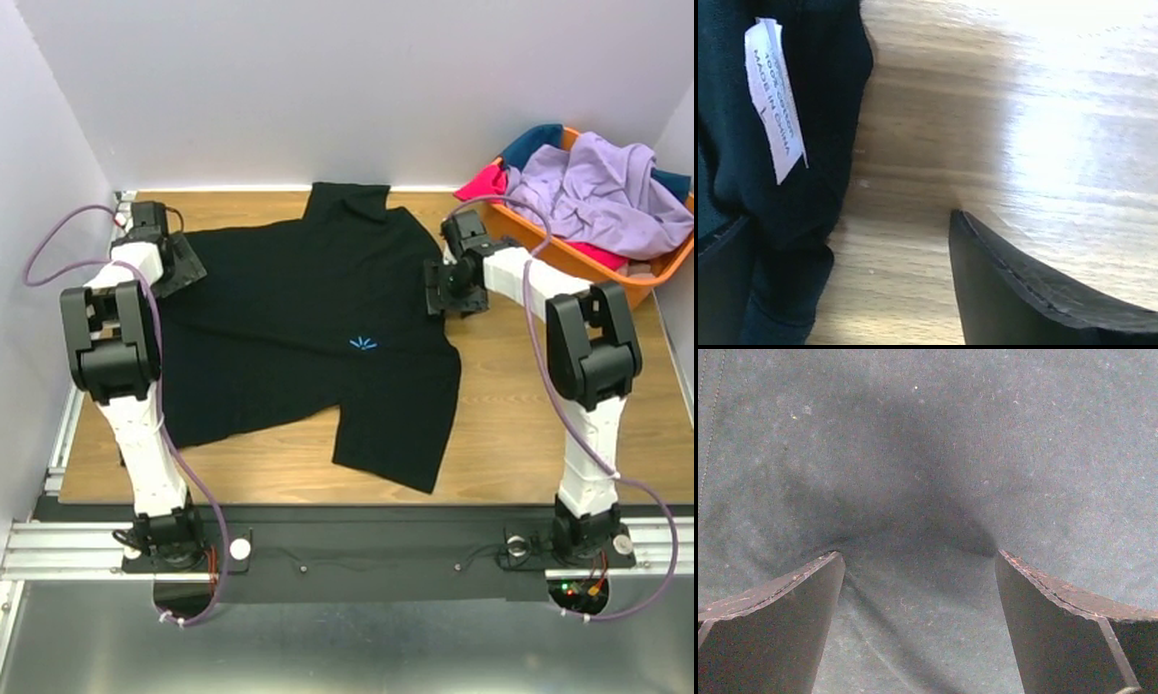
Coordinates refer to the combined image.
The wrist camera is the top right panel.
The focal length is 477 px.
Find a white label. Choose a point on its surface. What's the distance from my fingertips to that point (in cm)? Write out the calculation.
Where the fingertips would meet: pixel (850, 223), depth ~ 14.9 cm
White label: pixel (775, 99), depth ~ 12.6 cm
Forward = object depth - fingertip depth = 12.6 - 14.9 = -2.3 cm
Right of the fingertips ~ -1.9 cm
Down from the fingertips ~ -3.6 cm
Total distance = sqrt(forward**2 + right**2 + down**2) = sqrt((-2.3)**2 + (-1.9)**2 + (-3.6)**2) = 4.7 cm
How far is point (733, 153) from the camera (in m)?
0.134
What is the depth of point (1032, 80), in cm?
12.9
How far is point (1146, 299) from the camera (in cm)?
15.7
